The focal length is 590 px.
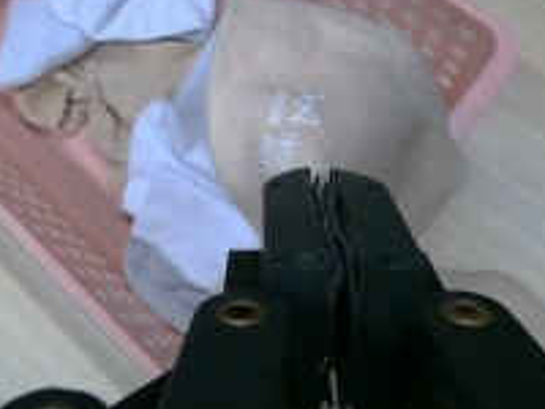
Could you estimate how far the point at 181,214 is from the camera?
31.8 cm

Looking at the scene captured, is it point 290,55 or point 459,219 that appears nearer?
point 290,55

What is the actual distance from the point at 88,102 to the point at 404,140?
0.235 meters

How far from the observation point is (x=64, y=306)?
332 mm

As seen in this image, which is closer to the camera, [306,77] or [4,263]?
[306,77]

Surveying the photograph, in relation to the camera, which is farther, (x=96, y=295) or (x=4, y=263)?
(x=4, y=263)

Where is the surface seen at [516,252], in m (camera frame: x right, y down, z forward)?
(0.129, 0.025, 0.315)

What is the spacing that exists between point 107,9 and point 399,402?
1.032 feet

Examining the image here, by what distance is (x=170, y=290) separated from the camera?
319 millimetres

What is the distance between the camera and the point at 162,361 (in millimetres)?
244

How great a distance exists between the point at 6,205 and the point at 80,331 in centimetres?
9.6

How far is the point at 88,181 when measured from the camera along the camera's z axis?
345 millimetres

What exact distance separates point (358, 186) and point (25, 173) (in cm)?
28.9

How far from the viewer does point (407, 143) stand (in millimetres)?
165

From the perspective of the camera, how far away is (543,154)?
1.066ft

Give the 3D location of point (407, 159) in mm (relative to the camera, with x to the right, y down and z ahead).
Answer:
(38, -13, 168)

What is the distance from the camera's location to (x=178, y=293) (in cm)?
31.8
